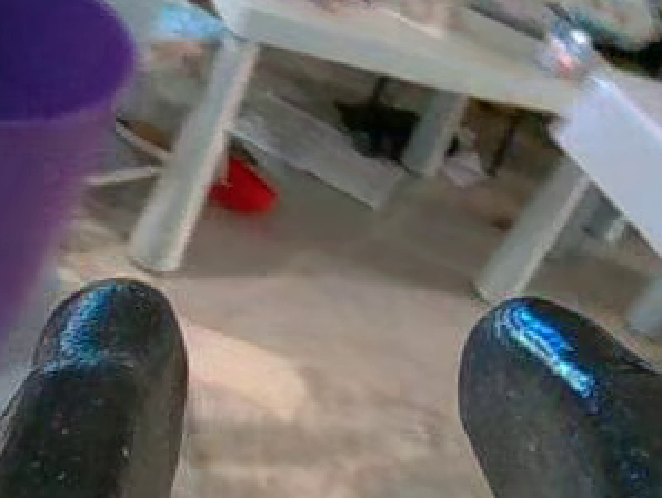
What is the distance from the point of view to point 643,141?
0.457 m

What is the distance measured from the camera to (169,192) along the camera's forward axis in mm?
1314

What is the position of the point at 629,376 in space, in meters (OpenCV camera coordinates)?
(0.026, 0.011, 0.082)

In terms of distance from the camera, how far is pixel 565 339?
0.303 feet

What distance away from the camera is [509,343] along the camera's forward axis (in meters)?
0.098

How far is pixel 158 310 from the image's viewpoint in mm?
97

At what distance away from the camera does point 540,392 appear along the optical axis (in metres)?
0.087

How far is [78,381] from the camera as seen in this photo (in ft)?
0.234

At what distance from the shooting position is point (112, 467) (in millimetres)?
65

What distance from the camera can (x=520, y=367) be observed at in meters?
0.093
